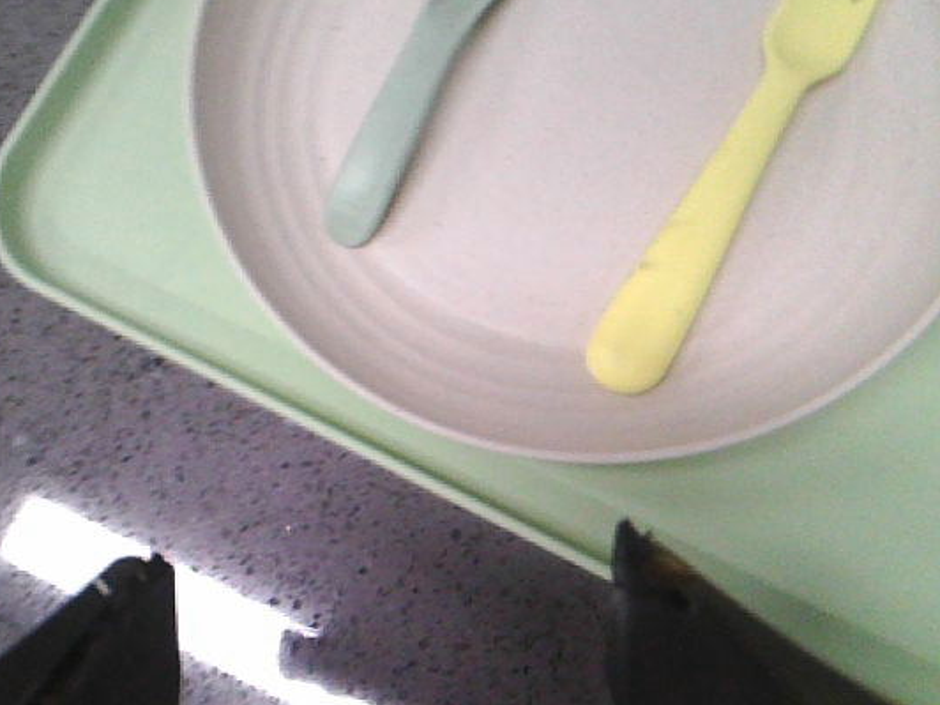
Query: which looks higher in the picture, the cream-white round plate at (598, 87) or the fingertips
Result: In the picture, the cream-white round plate at (598, 87) appears higher than the fingertips.
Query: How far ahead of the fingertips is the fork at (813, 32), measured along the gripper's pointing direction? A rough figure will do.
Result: 0.19 m along the approach axis.
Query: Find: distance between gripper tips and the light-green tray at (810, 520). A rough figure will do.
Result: Around 0.17 m to the light-green tray.
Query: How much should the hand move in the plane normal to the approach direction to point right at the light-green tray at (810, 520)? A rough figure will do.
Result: The sideways and vertical offset from the gripper's axis to the light-green tray at (810, 520) is 0.12 m to the right and 0.05 m down.
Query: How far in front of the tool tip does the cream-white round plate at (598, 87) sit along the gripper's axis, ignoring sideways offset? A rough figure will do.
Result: Approximately 0.19 m.
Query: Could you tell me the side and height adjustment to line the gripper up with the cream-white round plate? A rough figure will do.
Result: That's 0.07 m to the right and 0.06 m up.
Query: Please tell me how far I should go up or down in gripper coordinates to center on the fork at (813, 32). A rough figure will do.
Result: For the arm to point straight at the fork at (813, 32), its up/down shift in the end effector's frame is 0.07 m up.
